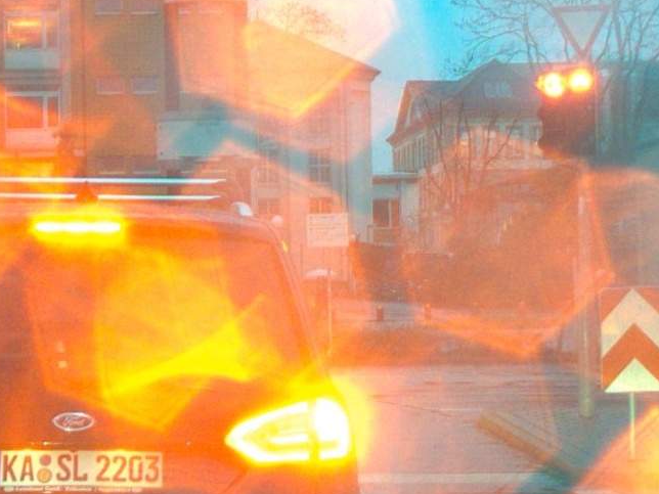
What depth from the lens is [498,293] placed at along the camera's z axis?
1280 cm

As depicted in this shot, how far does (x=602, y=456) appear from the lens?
498 inches

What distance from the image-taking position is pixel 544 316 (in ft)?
41.8

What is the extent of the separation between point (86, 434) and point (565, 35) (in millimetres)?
11772

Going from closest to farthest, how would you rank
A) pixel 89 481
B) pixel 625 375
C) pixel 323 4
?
pixel 89 481
pixel 625 375
pixel 323 4

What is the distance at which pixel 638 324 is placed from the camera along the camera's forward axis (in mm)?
12663

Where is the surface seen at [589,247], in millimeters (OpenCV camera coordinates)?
(1969, 4, 12745)

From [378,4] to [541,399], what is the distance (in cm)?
477

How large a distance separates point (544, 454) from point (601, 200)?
6.19 ft

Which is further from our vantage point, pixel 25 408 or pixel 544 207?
pixel 544 207

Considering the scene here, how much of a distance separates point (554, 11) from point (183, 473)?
11659 mm

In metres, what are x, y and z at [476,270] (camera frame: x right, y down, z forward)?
(1.12, 0.17, 12.83)

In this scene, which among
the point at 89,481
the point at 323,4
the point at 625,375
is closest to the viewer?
the point at 89,481

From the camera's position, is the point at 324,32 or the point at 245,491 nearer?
the point at 245,491

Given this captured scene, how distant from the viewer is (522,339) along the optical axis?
41.8ft

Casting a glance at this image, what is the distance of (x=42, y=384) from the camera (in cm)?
463

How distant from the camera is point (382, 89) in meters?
15.9

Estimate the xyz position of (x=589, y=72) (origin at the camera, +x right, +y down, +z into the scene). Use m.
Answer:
(1.96, -1.26, 12.71)

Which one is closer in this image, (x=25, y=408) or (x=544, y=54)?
(x=25, y=408)

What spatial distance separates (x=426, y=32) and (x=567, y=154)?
349 cm

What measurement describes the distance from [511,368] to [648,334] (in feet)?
3.44

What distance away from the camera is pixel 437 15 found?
51.9 ft

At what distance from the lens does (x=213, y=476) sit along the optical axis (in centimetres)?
470
